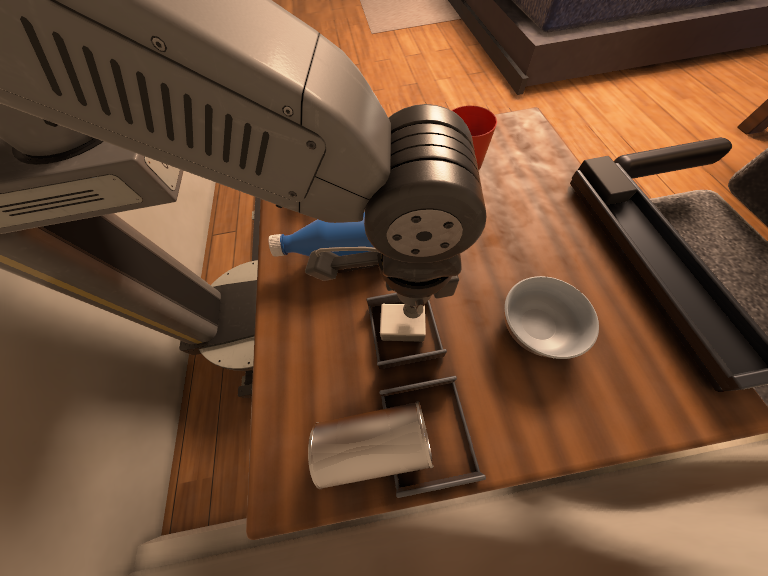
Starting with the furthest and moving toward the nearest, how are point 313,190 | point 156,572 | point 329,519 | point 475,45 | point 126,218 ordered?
point 475,45, point 126,218, point 156,572, point 329,519, point 313,190

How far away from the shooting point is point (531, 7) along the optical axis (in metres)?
1.780

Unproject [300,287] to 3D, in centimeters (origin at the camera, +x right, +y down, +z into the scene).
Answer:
(-13.2, -0.1, 43.4)

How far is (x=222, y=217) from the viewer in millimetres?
1582

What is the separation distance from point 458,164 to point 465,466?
32.1cm

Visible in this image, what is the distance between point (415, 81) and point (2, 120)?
234.0 cm

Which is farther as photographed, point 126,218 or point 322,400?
point 126,218

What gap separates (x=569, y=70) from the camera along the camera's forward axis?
1.847m

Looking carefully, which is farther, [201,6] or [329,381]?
[329,381]

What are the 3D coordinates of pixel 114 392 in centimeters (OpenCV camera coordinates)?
(-84.7, 32.9, 86.5)

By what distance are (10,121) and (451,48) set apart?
283.7 cm

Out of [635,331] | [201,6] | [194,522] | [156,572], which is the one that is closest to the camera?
[201,6]

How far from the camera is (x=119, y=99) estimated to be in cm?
10.4

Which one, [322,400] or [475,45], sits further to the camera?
[475,45]

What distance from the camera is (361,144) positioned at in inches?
4.81

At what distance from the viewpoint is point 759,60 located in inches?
76.07

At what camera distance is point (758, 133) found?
1607 mm

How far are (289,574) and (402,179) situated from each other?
2.743 feet

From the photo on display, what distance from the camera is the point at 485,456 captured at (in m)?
0.316

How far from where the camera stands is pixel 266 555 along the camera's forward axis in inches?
28.88

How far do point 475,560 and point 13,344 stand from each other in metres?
1.114

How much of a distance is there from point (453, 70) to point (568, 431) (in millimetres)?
2615

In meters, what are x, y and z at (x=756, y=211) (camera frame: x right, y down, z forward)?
(0.917, -0.188, 0.677)
